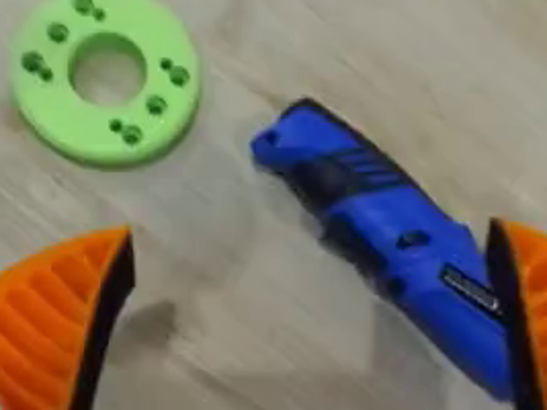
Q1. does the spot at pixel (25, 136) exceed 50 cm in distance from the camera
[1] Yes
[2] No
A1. [2]

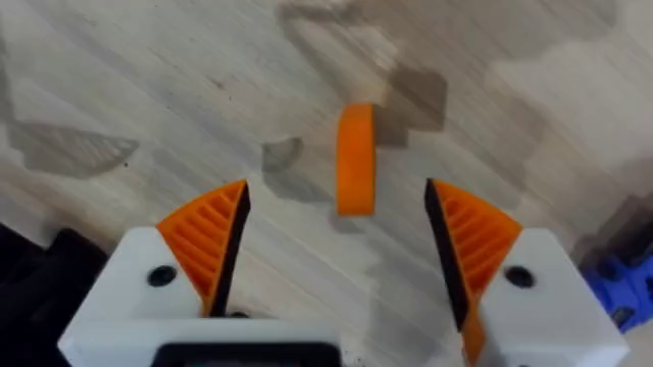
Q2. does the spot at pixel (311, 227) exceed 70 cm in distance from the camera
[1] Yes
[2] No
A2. [2]

